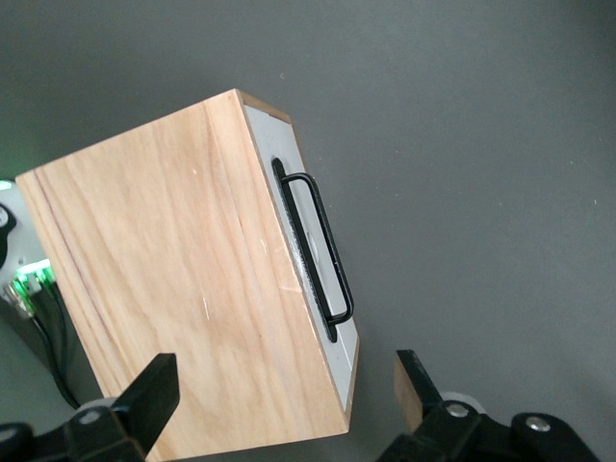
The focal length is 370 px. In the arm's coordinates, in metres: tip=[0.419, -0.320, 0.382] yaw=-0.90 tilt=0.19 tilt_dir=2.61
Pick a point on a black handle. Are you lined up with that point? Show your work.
Black handle: at (332, 320)
Where the gripper would land: (340, 260)
Error right in the picture ≈ -0.009 m
Error up in the picture ≈ -0.066 m
Picture right, in the arm's axes = (cos(yaw), sin(yaw)) = (cos(-0.90), sin(-0.90)) = (0.622, -0.783)
Picture up, in the arm's axes = (-sin(yaw), cos(yaw)) = (0.783, 0.622)
Move = error right · picture right + error up · picture up = -0.009 · (0.622, -0.783) + (-0.066) · (0.783, 0.622) = (-0.057, -0.034) m
Goal = tip + move = (0.419, -0.320) + (-0.057, -0.034) = (0.362, -0.354) m
Distance to move = √((-0.057)² + (-0.034)²) = 0.066 m
Lined up (within 0.02 m)? 0.066 ≥ 0.02, so no
